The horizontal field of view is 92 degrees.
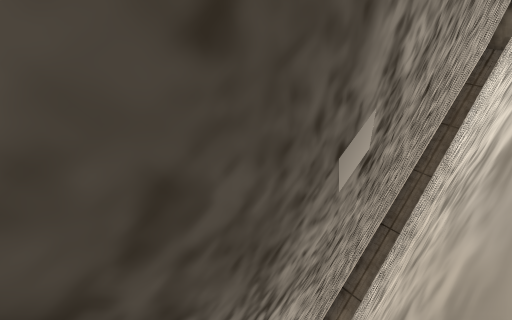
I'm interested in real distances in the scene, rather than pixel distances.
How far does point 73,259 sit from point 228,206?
0.233ft

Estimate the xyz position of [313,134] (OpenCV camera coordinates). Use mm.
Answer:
(42, -18, 178)

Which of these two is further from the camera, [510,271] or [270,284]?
[270,284]

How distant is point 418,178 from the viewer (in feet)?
4.660

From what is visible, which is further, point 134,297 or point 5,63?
point 134,297

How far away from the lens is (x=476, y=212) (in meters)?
0.130

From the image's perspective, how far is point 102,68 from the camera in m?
0.063

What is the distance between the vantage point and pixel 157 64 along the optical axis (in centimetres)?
7.3

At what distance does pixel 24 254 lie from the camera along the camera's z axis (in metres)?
0.068

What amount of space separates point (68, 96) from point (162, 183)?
4.3 cm

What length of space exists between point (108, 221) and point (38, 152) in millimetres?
32

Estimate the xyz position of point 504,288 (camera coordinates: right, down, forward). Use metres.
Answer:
(0.066, 0.034, 0.065)

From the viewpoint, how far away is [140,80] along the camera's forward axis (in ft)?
0.234

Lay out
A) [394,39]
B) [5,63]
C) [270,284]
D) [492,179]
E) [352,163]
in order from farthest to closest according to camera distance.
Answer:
[352,163], [270,284], [394,39], [492,179], [5,63]

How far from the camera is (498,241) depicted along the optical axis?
0.084 meters

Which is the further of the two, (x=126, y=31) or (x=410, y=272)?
(x=410, y=272)

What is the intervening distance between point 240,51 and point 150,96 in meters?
0.039

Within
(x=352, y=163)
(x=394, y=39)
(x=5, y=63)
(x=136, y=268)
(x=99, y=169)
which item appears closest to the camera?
(x=5, y=63)

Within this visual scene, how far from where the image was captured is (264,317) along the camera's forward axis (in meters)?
0.303

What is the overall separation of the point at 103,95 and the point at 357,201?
0.457 metres

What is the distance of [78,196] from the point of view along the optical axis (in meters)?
0.072

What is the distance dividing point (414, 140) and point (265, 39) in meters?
0.821

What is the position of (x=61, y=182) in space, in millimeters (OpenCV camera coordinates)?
(-53, 6, 67)
